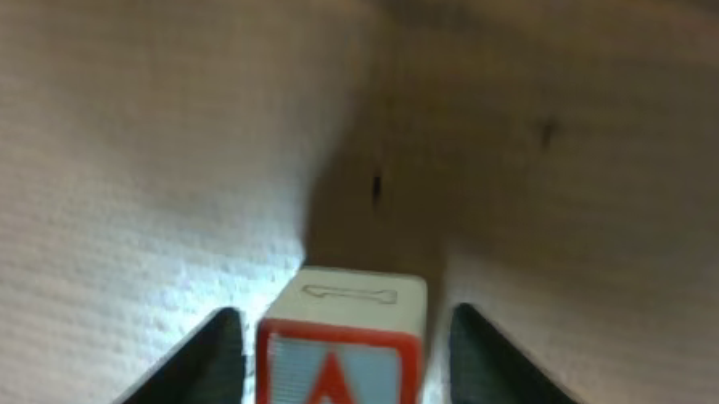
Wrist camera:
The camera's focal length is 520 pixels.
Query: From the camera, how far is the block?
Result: 8 centimetres
